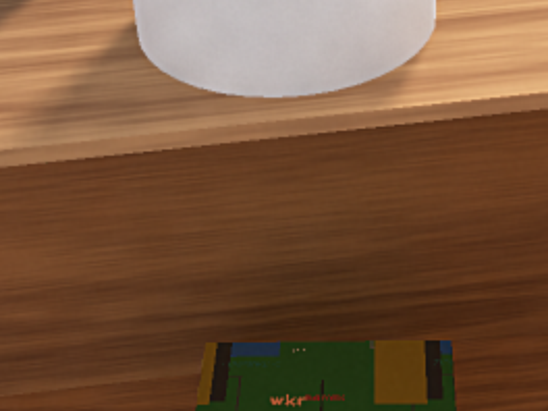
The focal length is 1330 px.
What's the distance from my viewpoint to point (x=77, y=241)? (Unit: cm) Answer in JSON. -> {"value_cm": 66.0}
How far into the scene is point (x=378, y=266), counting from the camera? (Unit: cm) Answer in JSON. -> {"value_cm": 68.7}
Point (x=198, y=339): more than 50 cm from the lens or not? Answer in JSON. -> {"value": true}
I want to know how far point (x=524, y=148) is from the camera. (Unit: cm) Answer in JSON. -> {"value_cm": 65.2}
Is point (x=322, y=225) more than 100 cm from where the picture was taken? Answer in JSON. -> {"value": false}
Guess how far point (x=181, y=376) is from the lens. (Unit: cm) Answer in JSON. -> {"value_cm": 71.8}
